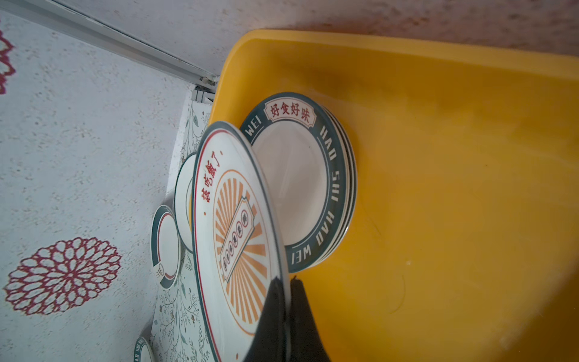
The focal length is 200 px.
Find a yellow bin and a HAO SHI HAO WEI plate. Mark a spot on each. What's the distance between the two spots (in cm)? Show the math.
Yellow bin: pixel (449, 277), depth ≈ 15.0 cm
HAO SHI HAO WEI plate: pixel (288, 128), depth ≈ 21.4 cm
Difference across the image ≈ 16.7 cm
Depth difference = 21.4 − 15.0 = 6.4 cm
Distance = √(difference across the image² + depth difference²) = √(16.7² + 6.4²) = 17.9 cm
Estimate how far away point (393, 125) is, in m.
0.175
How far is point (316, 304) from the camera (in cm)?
21.7
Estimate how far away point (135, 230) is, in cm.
50.7
